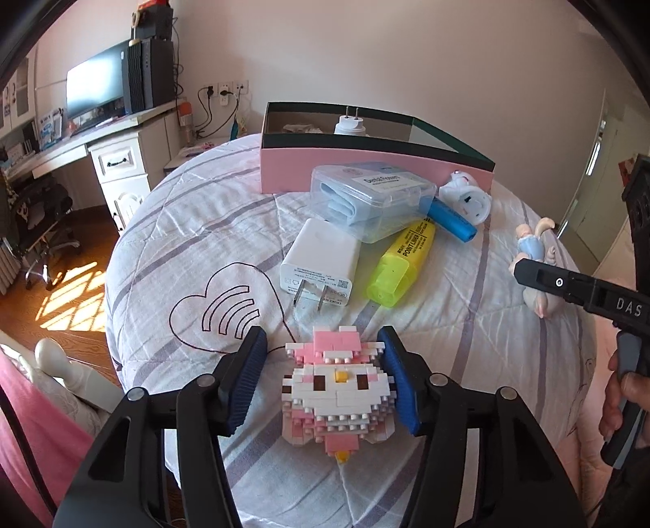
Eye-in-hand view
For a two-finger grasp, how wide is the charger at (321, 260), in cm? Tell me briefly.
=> The estimated width of the charger at (321, 260) is 3.8 cm.
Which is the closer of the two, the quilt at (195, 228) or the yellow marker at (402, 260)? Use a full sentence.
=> When the quilt at (195, 228) and the yellow marker at (402, 260) are compared by distance to the camera, the closer is the yellow marker.
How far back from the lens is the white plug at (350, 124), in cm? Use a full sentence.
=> From where the picture was taken, the white plug at (350, 124) is about 27.2 cm away.
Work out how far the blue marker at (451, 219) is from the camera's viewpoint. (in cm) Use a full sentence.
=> Seen from the camera, the blue marker at (451, 219) lies at a depth of 18.3 cm.
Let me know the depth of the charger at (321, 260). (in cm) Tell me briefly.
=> The depth of the charger at (321, 260) is 13.5 cm.
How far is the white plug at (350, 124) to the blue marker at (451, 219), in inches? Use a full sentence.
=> Measured point to point, the white plug at (350, 124) and the blue marker at (451, 219) are 7.0 in apart.
